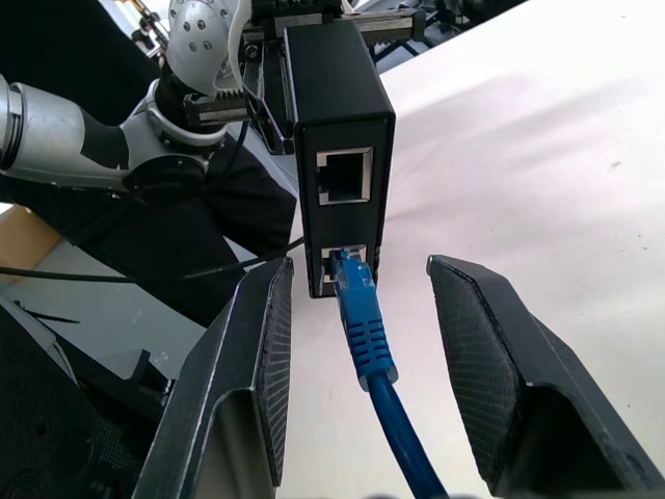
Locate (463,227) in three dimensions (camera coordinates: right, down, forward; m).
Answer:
(0.093, -0.015, 0.278)

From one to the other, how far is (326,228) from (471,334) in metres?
0.049

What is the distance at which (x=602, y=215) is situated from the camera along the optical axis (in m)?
0.226

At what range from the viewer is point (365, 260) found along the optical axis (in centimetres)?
11.8

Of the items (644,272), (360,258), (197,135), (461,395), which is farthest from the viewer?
(197,135)

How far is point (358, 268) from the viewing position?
10.5 centimetres

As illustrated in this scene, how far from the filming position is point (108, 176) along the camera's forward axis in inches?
12.59

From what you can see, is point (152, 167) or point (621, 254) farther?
point (152, 167)

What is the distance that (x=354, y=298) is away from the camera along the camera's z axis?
0.321ft

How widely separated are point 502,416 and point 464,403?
0.016 meters

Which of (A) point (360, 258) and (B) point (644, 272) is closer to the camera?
(A) point (360, 258)

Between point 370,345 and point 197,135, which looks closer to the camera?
point 370,345

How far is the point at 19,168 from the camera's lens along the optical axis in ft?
0.932

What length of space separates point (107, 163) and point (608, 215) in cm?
34.1

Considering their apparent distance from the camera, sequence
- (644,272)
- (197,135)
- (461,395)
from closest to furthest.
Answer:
(461,395), (644,272), (197,135)

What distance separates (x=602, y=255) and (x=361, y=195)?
0.171m

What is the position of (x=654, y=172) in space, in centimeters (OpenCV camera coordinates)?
(18.4, -4.3, 22.7)

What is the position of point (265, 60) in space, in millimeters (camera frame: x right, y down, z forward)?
(-20, -62, 134)

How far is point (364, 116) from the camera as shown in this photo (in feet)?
0.297

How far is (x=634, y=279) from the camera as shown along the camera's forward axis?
0.629ft

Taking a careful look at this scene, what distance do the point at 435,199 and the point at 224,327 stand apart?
273 millimetres

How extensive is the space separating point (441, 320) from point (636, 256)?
16.2 cm

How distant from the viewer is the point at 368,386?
8.6cm
